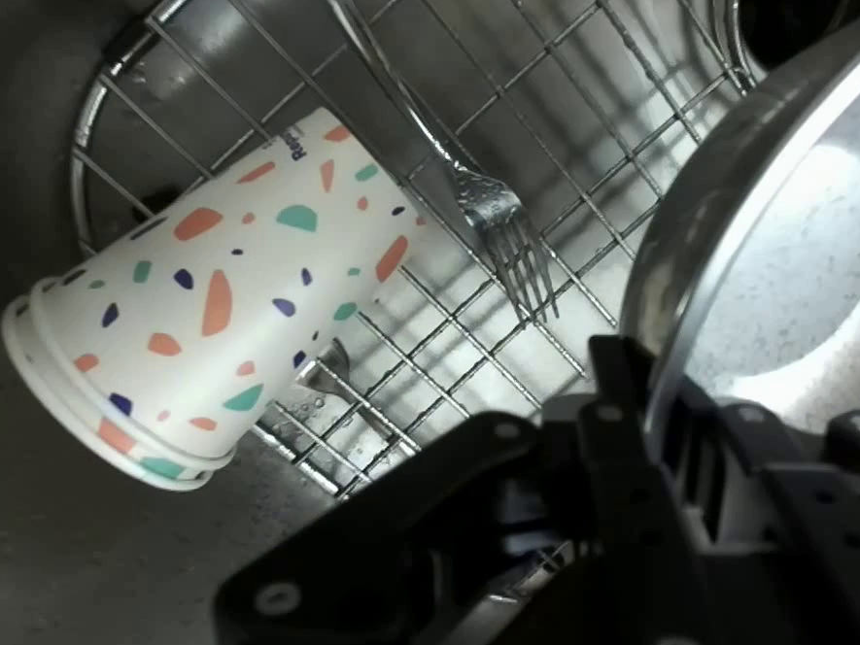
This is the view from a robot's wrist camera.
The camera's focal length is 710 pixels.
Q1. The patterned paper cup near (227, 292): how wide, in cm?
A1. about 6.9 centimetres

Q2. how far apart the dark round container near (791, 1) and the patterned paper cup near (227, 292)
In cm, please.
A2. about 23.7 centimetres

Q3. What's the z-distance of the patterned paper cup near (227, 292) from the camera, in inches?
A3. about 8.6 inches

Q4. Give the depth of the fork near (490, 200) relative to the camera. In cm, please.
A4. about 30.2 centimetres

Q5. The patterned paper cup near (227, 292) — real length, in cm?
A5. about 12.0 centimetres

